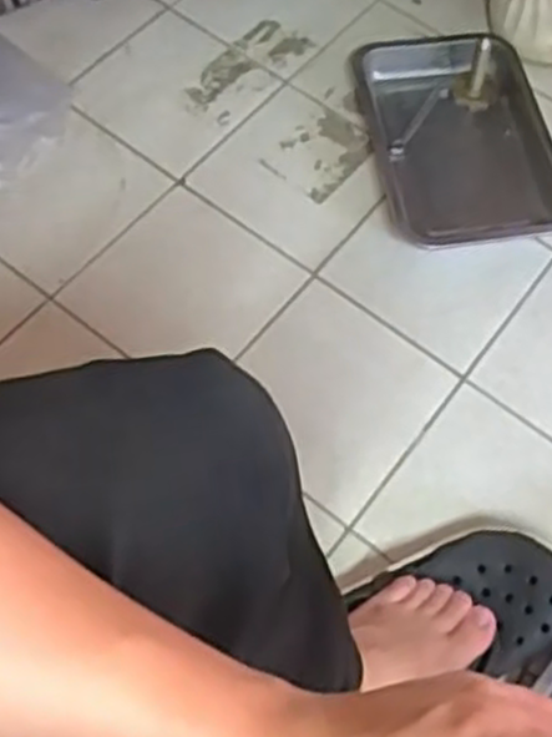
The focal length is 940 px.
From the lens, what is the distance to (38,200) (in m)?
1.058

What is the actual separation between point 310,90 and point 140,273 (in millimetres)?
312

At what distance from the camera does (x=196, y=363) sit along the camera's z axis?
0.448m

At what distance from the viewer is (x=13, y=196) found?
3.465ft

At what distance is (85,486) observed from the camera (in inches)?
15.07

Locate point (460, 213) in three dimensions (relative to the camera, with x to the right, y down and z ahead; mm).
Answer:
(208, -175, 1029)

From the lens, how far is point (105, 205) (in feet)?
3.462

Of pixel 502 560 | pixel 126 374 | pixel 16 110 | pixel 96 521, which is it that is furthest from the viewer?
pixel 16 110

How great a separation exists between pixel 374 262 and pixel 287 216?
0.112 metres

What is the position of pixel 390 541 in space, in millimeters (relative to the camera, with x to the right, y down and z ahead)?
(109, 159, 900)

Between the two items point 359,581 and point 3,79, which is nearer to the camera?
point 359,581

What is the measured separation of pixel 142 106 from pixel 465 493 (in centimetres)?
57.8

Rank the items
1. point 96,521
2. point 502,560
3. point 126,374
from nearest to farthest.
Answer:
1. point 96,521
2. point 126,374
3. point 502,560

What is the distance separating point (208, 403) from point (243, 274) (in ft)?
1.960

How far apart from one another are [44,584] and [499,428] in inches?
26.35

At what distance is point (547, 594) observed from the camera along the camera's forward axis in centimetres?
82.4

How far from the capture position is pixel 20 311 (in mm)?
987

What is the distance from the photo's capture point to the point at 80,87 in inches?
43.11

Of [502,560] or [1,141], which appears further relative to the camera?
[1,141]

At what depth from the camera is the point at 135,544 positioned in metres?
0.397

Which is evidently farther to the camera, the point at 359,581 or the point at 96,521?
the point at 359,581

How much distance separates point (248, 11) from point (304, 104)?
0.158 metres

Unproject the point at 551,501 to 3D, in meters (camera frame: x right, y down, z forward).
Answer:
(0.266, 0.126, 0.903)
